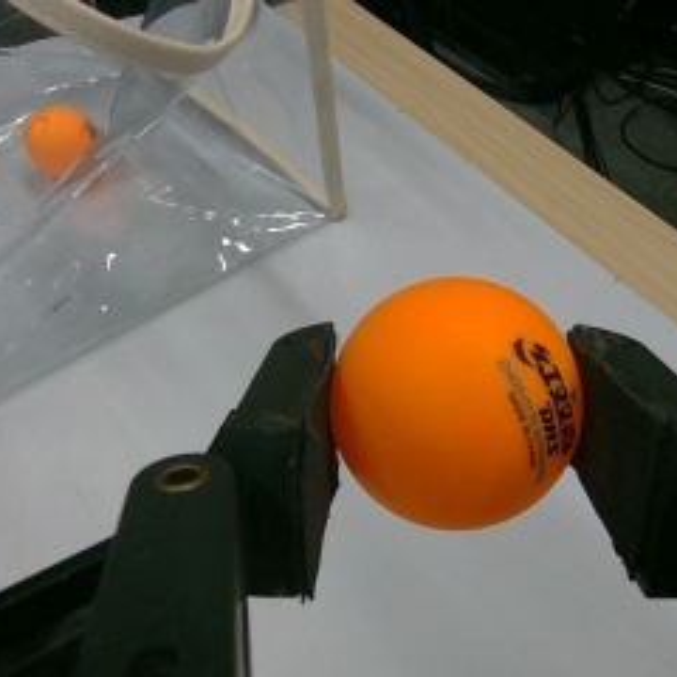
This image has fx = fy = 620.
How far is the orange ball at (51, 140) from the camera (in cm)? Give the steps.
Real size ≈ 4.0 cm
Edges: (31, 161), (81, 111)
Size in pixels = sqrt((81 - 31)^2 + (161 - 111)^2) = 71 px
Distance from the camera = focal length * real size / size in pixels = 620 * 4.0 / 71 = 34.9 cm
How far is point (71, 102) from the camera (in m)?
0.404
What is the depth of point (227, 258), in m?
0.342
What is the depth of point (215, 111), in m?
0.407
